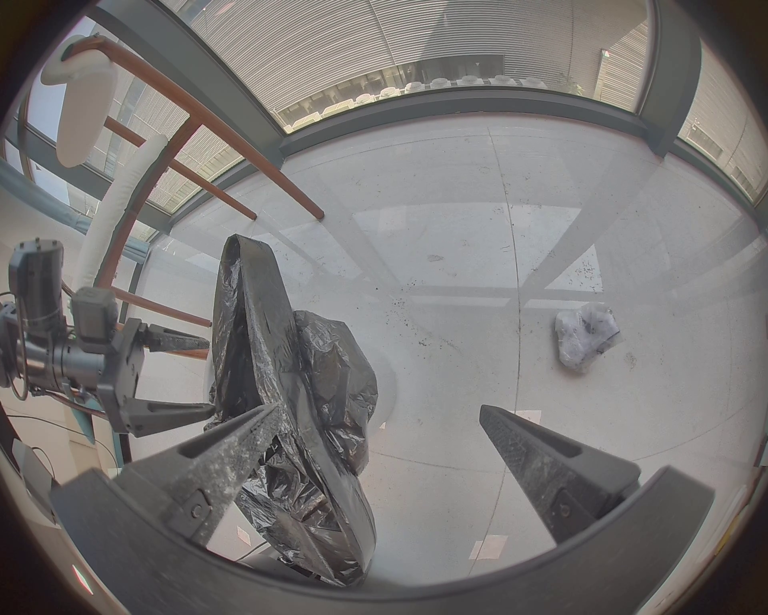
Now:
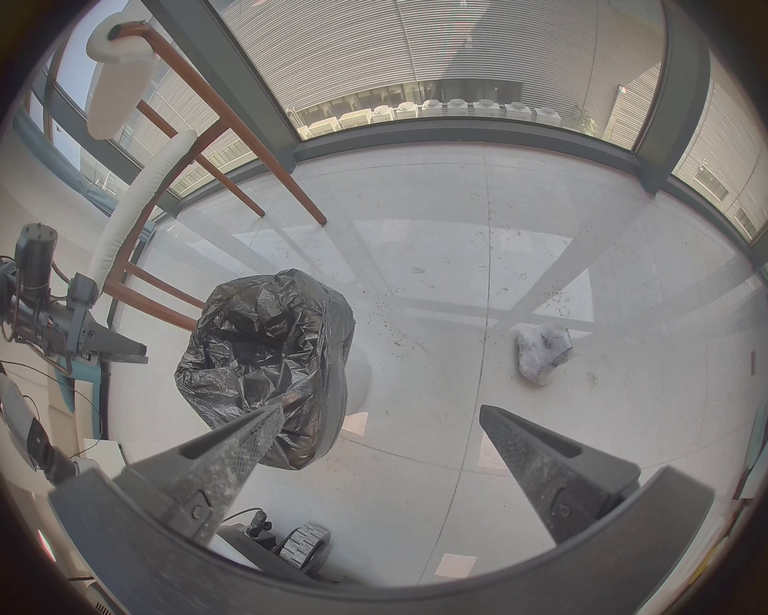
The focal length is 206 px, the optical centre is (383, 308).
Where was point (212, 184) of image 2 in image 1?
[200, 195]
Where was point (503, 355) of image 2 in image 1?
[540, 344]
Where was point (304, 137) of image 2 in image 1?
[288, 131]
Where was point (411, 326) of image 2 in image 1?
[436, 322]
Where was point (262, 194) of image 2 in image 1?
[252, 197]
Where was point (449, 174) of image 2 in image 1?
[452, 149]
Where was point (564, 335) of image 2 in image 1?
[609, 318]
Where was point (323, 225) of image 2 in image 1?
[321, 220]
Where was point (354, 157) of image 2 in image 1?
[345, 144]
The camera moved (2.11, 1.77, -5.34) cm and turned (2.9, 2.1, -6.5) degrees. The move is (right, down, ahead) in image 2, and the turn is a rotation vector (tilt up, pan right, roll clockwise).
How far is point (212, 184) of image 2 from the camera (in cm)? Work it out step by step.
Match in image 1: (200, 195)
Lens distortion: too large to triangulate
Depth ≈ 100.7 cm
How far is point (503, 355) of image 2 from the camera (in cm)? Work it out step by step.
Match in image 1: (540, 344)
Lens distortion: too large to triangulate
Depth ≈ 36.9 cm
